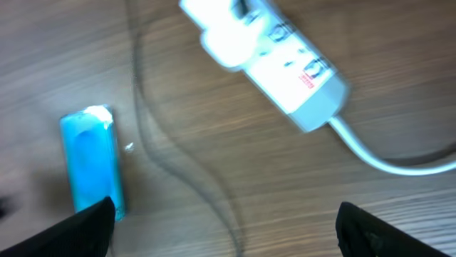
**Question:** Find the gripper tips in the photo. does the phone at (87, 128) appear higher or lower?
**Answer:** Higher

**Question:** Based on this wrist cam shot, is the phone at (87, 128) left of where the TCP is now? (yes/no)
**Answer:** Yes

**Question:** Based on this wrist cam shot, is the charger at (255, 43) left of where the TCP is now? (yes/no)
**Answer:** No

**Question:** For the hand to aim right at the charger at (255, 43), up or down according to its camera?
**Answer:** up

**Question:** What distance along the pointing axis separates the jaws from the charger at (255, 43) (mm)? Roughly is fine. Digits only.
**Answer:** 160

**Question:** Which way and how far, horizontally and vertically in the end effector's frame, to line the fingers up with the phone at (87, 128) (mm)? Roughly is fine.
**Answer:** left by 178 / down by 52

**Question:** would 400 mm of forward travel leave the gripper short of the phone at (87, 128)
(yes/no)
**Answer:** No

